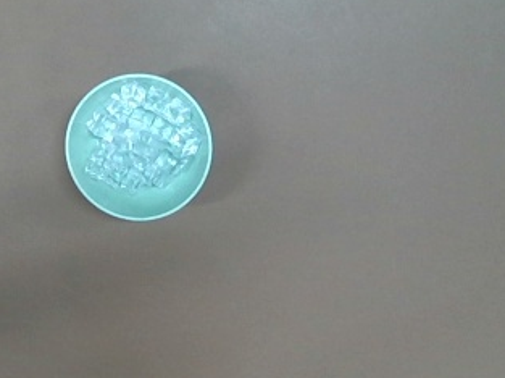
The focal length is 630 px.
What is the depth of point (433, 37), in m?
0.58
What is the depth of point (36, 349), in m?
0.68
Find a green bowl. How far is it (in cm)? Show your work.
Pixel: (149, 202)
Opposite edges: (65, 147), (212, 147)
Apparent size = 212 - 65 = 147 px
Actual size: about 13.7 cm
Distance = focal length * actual size / apparent size = 630 * 13.7 / 147 = 58.7 cm
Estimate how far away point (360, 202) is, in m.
0.62
